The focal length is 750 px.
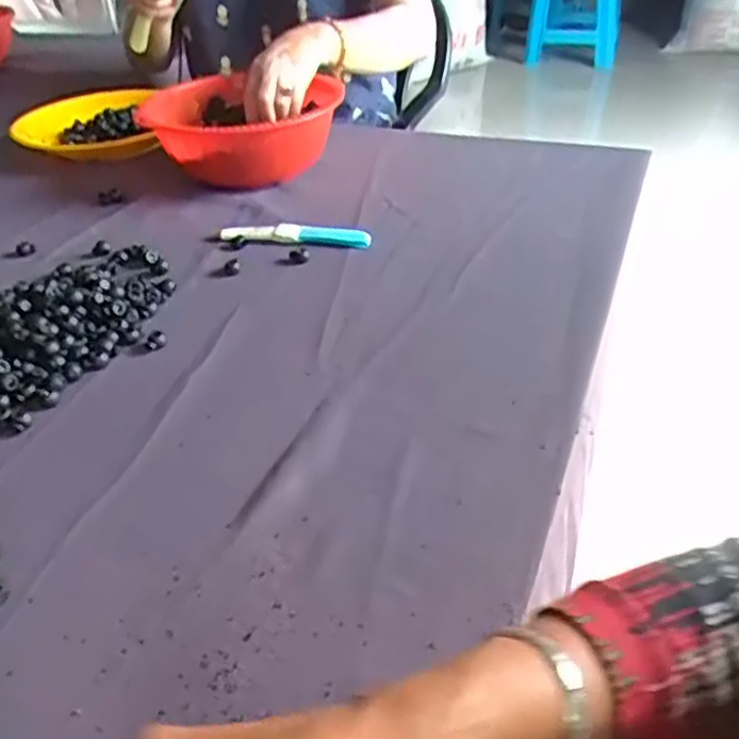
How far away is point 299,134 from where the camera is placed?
0.802 m

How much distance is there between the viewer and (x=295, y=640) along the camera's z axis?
396 millimetres

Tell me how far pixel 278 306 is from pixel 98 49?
1.257 meters

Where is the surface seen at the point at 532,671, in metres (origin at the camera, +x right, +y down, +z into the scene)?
(0.058, 0.107, 0.264)

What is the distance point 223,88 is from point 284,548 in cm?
63.6

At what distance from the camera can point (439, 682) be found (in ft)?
0.825

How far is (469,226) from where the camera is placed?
820 mm

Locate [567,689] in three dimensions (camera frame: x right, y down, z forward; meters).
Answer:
(0.069, 0.112, 0.262)

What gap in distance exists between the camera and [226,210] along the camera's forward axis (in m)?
0.817

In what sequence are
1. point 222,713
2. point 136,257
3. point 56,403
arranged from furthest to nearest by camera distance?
point 136,257, point 56,403, point 222,713

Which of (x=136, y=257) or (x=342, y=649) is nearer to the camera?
(x=342, y=649)

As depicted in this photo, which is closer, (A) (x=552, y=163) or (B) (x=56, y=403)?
(B) (x=56, y=403)

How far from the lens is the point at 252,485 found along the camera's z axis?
1.651 ft

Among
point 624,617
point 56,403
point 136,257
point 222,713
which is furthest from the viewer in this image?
point 136,257

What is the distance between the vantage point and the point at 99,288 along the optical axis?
642mm

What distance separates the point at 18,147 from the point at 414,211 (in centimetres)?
52.5

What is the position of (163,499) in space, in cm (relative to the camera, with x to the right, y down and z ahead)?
(-13.2, 8.4, 48.0)

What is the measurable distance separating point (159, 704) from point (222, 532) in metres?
0.111

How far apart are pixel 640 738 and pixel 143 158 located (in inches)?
32.19

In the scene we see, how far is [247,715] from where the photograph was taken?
0.364m

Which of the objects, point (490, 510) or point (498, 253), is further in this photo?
point (498, 253)

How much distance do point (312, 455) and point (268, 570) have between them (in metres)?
0.096

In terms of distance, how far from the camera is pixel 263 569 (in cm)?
43.5
